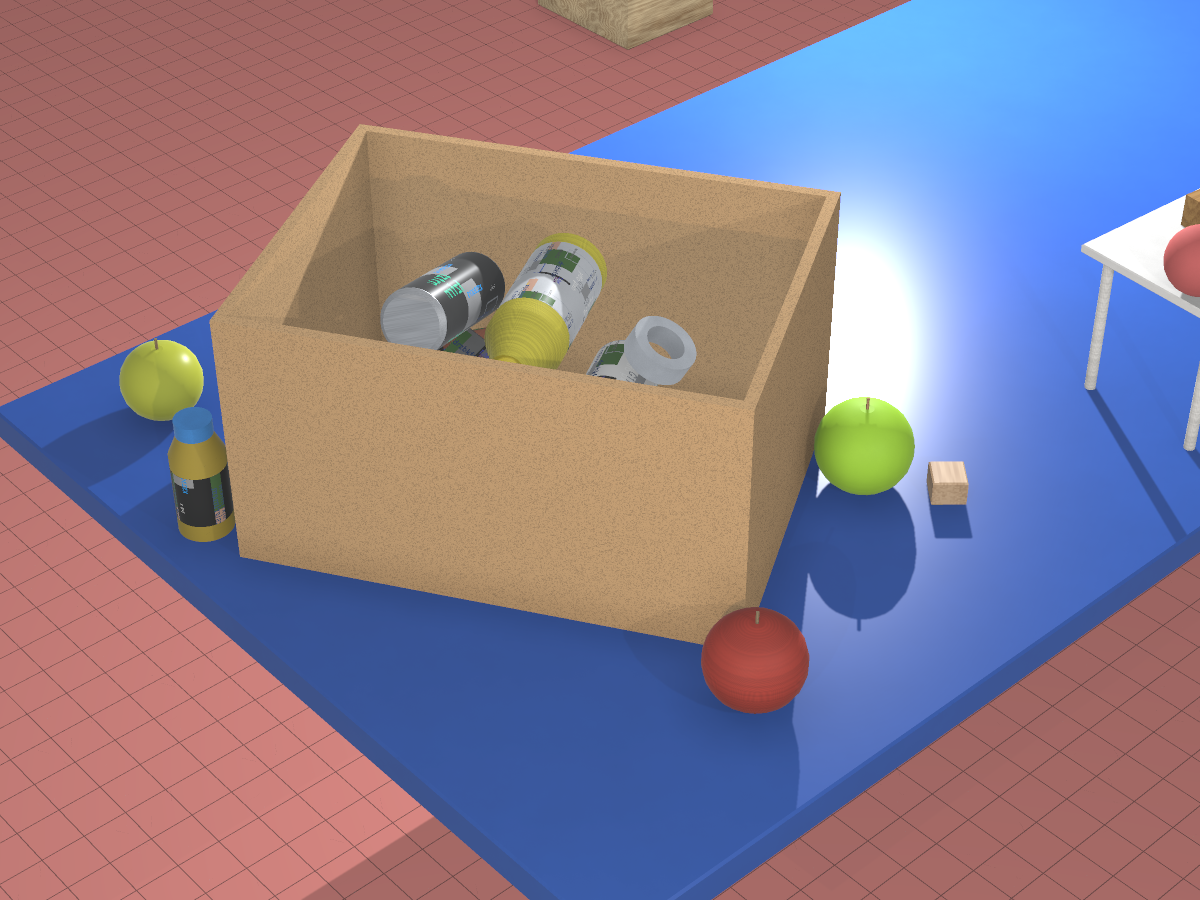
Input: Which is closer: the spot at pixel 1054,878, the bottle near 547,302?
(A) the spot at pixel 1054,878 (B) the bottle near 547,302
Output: B
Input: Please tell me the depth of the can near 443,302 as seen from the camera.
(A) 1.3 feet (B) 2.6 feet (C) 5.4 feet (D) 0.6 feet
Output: C
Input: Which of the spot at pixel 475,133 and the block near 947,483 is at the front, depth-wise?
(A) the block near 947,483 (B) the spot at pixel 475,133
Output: A
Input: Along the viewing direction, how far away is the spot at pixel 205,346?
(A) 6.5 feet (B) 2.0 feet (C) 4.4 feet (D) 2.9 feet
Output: A
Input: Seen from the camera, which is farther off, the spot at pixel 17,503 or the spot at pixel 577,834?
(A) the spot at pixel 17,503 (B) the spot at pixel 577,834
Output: A
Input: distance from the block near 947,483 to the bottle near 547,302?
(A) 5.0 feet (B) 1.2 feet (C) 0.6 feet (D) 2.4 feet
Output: B
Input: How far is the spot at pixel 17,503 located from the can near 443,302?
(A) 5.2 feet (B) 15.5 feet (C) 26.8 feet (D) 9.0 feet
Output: A
